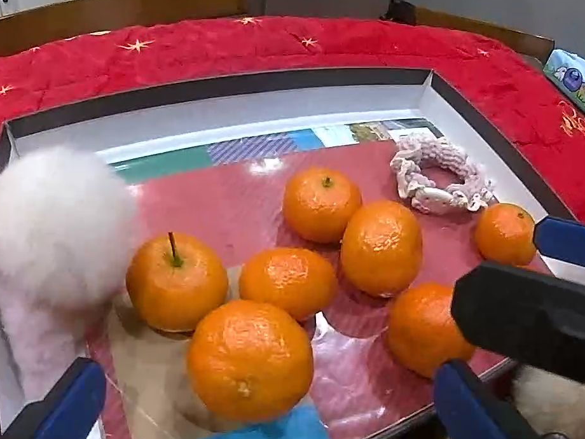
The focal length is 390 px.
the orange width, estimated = 1.6 in
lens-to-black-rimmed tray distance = 8.9 in
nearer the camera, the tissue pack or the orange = the orange
